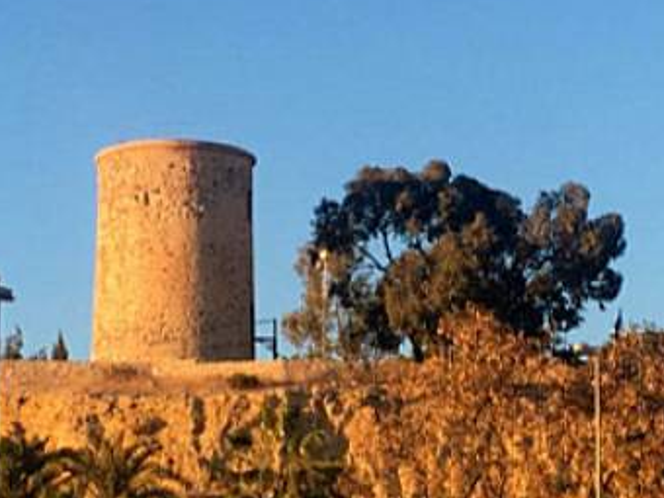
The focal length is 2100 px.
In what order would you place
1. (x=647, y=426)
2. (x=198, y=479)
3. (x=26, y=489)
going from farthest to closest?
(x=198, y=479) > (x=26, y=489) > (x=647, y=426)

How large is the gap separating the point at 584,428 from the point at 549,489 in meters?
1.50

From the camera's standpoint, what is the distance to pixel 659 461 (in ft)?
128

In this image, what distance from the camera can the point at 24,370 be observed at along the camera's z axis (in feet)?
261

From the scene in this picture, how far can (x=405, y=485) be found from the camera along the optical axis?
40317 millimetres

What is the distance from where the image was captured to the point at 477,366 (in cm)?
3998

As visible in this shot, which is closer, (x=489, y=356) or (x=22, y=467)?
(x=489, y=356)

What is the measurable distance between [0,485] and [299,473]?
7.84m

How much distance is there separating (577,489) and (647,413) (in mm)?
2030

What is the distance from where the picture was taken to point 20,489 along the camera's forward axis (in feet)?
169

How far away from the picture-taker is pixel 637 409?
39448 millimetres

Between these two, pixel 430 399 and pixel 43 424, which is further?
pixel 43 424

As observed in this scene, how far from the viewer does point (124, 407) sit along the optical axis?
253 ft

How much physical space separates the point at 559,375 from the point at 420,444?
10.0 ft

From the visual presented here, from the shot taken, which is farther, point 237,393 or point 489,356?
point 237,393

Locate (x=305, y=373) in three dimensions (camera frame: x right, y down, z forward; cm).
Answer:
(-99, 469, 7867)

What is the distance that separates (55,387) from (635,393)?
42469 mm

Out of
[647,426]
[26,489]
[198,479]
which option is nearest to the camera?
[647,426]

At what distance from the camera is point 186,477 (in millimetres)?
73584

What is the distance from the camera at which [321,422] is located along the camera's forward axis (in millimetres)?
66487

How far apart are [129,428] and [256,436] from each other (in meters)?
24.2

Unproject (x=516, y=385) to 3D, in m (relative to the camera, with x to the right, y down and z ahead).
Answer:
(3.55, 2.63, 40.39)

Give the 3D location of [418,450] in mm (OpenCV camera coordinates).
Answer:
(1667, 3859, 40248)
